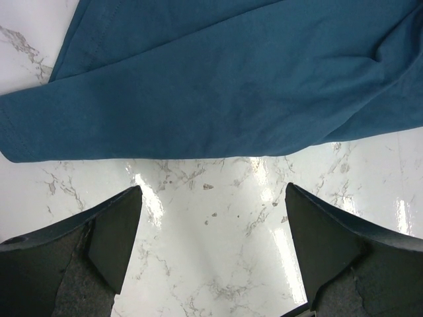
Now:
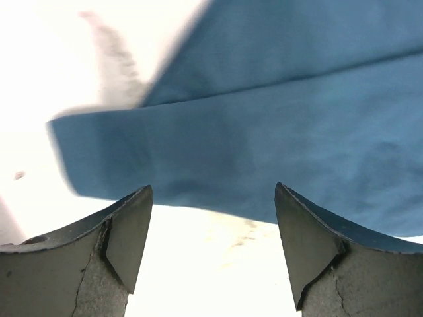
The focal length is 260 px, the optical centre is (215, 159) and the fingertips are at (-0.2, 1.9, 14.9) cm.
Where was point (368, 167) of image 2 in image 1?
[238, 102]
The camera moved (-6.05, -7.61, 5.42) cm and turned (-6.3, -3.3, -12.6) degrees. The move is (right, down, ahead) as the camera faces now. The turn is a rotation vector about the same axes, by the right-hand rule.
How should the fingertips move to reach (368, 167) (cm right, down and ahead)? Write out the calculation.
Same point in image 1: (238, 102)
Lens distortion: small
Without the rotation = (238, 102) rotated by (6.3, 3.3, 12.6) degrees = (270, 79)
Parallax in x = 270 − 368 = -98 px
Pixels from centre = 270 − 215 = 55 px
Depth = (focal length × move right − pixels from centre × move ahead) ÷ parallax = (260 × (-6.05) − 55 × 5.42) ÷ (-98) = (-1573 − 298.1) ÷ (-98) = -1871.1 ÷ (-98) = 19.1 cm
Right of the camera ≈ 11.4 cm
Down from the camera ≈ 0.6 cm
Offset = (right, down, depth) − fingertips = (11.4, 0.6, 19.1) − (-0.2, 1.9, 14.9) = (11.6, -1.3, 4.2) cm
Between the fingers? no
